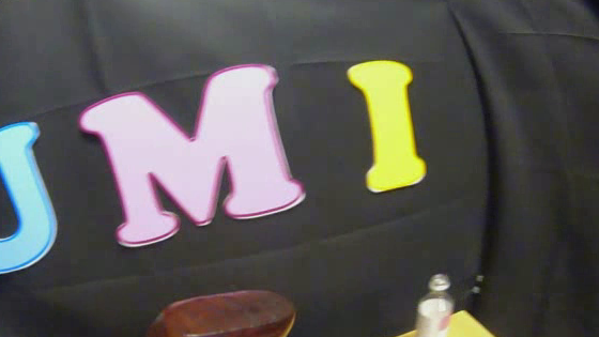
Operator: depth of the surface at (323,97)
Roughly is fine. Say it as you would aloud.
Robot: Seven hundred four millimetres.
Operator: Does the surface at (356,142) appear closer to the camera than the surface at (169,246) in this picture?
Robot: No.
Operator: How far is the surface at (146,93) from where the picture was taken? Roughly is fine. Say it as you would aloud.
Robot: Five hundred sixty millimetres.
